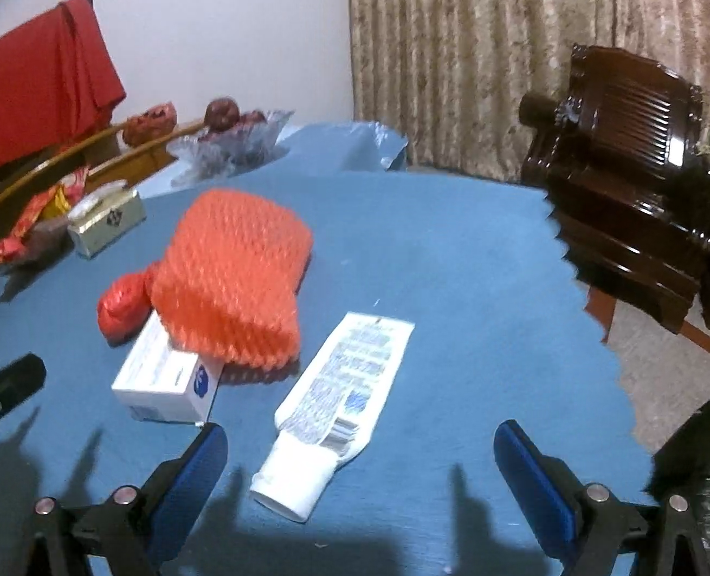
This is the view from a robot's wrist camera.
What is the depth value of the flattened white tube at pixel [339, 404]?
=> approximately 6.2 in
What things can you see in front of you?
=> I can see a white tube, an orange foam net, a small white box, some red wrapped items, a gold-colored box and a clear plastic bag on or around a blue-covered table, with a wooden chair and a patterned curtain behind.
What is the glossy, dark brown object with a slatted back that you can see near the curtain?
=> It is a dark wooden armchair.
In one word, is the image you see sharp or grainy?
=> Grainy
